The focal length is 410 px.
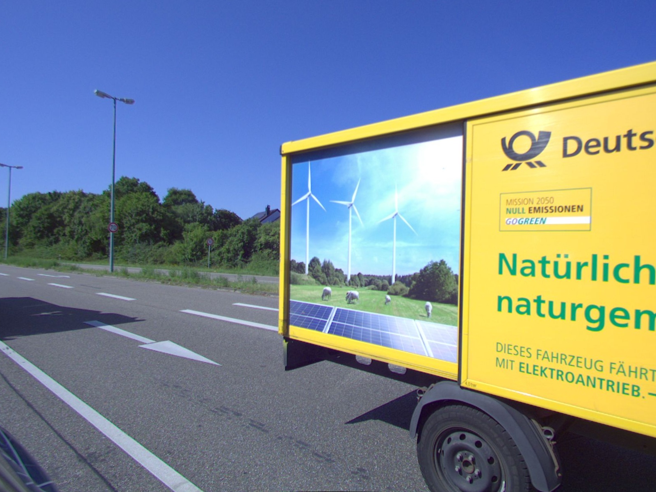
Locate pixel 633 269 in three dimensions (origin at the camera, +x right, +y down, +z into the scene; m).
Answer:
(1.27, 0.10, 1.67)

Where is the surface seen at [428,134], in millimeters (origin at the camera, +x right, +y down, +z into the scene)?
(570, -617, 2313)

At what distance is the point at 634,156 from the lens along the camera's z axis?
1677mm

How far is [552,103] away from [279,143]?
193 cm

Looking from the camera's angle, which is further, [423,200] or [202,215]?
[202,215]

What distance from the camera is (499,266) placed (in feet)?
6.76

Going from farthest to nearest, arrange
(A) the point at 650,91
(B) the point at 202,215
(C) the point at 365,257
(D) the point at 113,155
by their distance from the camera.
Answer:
(B) the point at 202,215 > (D) the point at 113,155 > (C) the point at 365,257 > (A) the point at 650,91

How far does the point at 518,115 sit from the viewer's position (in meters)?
1.98

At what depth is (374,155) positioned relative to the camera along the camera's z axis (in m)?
2.65

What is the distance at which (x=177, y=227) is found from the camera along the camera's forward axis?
60841 mm

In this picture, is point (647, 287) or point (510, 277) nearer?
point (647, 287)

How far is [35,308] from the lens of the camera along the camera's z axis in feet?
35.9

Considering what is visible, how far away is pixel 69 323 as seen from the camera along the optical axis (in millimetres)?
8557

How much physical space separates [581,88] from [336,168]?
1.53 meters

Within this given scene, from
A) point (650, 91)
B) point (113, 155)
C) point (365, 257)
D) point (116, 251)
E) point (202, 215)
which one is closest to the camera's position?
point (650, 91)

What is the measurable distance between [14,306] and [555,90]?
45.4ft

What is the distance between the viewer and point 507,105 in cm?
200

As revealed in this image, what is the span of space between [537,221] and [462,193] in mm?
428

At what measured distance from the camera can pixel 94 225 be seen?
56.9 m

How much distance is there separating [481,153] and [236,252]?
38.3 m

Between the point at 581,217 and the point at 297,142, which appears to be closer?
the point at 581,217

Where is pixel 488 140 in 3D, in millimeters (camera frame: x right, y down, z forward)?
(827, -528, 2081)

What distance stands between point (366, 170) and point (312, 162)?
0.53 m
